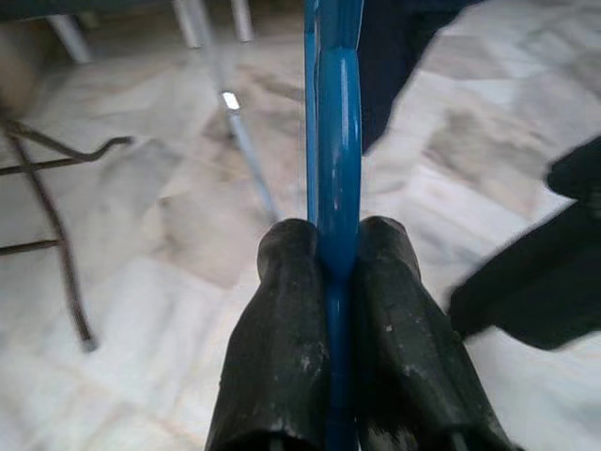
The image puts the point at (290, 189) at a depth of 95.6 centimeters.
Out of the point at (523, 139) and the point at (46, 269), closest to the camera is the point at (46, 269).
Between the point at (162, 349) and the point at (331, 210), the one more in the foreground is the point at (331, 210).
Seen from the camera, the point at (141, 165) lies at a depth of 100.9 centimeters.
